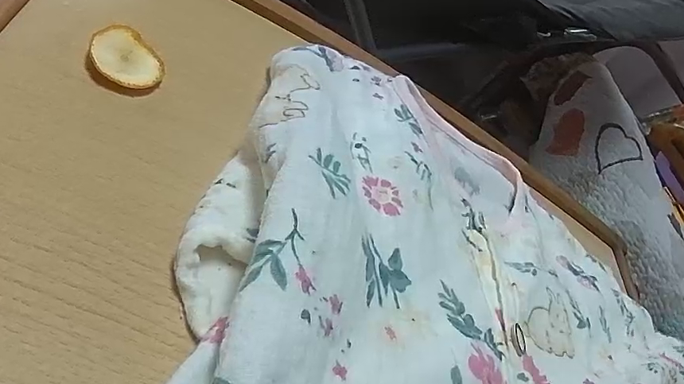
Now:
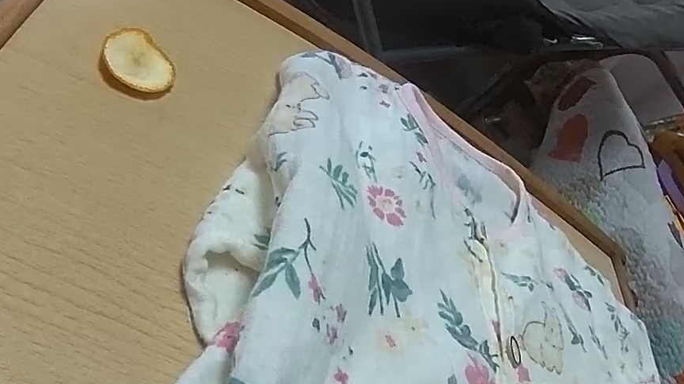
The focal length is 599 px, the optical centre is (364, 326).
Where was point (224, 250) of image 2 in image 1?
[217, 244]
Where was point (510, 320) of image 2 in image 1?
[514, 307]
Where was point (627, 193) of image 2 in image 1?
[627, 187]
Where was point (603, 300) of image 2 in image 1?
[607, 284]
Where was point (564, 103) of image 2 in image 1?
[559, 98]
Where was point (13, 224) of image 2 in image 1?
[2, 223]
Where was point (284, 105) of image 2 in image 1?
[273, 96]
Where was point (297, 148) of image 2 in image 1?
[287, 138]
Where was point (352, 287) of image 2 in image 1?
[349, 278]
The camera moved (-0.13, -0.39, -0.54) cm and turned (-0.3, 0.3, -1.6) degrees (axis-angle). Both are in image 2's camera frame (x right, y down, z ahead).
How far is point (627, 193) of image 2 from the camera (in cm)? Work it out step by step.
Match in image 1: (627, 187)
Lens distortion: too large to triangulate
Estimated depth ≈ 103.0 cm
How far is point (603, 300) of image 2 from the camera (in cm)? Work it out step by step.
Match in image 1: (607, 284)
Lens distortion: too large to triangulate
Estimated depth ≈ 41.1 cm
